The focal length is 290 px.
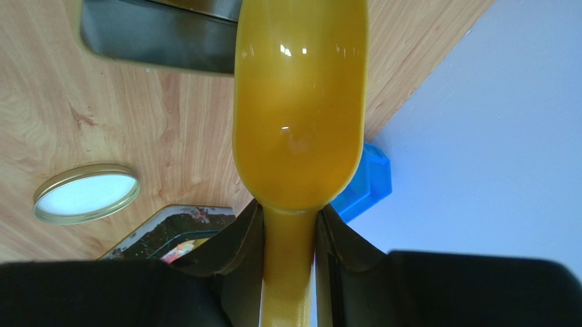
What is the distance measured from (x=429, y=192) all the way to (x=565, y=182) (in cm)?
20.7

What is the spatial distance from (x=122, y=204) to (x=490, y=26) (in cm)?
53.2

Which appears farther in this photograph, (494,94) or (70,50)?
(494,94)

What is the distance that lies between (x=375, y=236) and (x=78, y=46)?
0.715m

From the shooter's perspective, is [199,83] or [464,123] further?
[464,123]

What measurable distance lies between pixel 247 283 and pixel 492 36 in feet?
1.625

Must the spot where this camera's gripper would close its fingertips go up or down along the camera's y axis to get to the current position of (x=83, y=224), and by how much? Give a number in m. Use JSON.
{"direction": "down", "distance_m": 0.051}

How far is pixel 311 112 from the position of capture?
11.5cm

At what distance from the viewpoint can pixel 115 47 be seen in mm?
173

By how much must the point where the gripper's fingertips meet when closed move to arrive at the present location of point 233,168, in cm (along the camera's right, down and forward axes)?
(-7.3, -0.9, 25.6)

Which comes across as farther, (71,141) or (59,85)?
(71,141)

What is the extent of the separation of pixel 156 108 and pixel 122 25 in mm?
81

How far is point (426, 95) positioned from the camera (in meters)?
0.518

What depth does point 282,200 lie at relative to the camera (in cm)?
11.9

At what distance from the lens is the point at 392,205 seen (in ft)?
2.172

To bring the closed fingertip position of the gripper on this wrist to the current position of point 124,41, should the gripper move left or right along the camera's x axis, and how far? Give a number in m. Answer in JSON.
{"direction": "left", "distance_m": 0.096}

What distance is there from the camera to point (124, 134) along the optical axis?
0.241 meters

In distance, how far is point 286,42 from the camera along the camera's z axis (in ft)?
0.357

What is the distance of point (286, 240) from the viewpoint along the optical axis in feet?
0.400

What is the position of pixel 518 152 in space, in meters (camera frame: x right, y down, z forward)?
(0.342, -0.015, 0.429)

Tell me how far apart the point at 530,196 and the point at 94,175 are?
0.560 metres

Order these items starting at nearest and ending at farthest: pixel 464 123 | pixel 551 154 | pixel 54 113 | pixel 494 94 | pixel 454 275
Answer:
pixel 454 275, pixel 54 113, pixel 551 154, pixel 494 94, pixel 464 123

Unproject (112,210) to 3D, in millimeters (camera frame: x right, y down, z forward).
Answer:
(-192, 53, 319)

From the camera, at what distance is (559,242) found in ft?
1.377

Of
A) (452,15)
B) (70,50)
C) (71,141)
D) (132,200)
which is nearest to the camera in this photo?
(70,50)

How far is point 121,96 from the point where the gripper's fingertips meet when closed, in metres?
0.146

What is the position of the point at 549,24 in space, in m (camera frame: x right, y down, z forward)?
(0.325, -0.171, 0.361)
